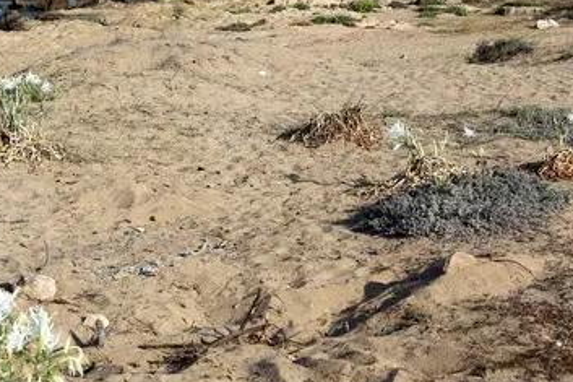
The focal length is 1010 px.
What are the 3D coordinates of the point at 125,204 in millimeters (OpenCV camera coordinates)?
(-1230, 99, 7668)

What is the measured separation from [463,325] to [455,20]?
16313 millimetres

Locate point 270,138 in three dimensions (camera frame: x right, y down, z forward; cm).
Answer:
(-16, -50, 976)

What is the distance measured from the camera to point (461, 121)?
10.3 meters

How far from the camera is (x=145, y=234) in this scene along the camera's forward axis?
7.10 m

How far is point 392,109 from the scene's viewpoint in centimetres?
1101

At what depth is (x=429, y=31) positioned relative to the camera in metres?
19.1

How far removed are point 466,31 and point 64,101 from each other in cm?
993

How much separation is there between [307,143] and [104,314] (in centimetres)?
403

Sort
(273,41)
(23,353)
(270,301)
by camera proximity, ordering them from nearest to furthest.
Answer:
1. (23,353)
2. (270,301)
3. (273,41)

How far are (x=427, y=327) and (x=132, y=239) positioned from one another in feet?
8.50

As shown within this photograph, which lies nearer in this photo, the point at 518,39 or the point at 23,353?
the point at 23,353

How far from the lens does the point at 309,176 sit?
842 cm

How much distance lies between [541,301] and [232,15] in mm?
17717

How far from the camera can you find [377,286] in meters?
5.99

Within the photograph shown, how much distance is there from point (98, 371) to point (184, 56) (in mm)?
8455

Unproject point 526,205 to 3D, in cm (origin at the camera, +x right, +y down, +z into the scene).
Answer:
(161, 10, 688)

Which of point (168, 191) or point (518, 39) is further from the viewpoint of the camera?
point (518, 39)

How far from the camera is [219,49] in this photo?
13492mm

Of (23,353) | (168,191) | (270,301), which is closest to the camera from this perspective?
(23,353)

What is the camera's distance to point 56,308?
5735 mm

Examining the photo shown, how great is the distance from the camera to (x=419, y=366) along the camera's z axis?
4.75 metres

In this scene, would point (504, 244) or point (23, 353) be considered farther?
point (504, 244)
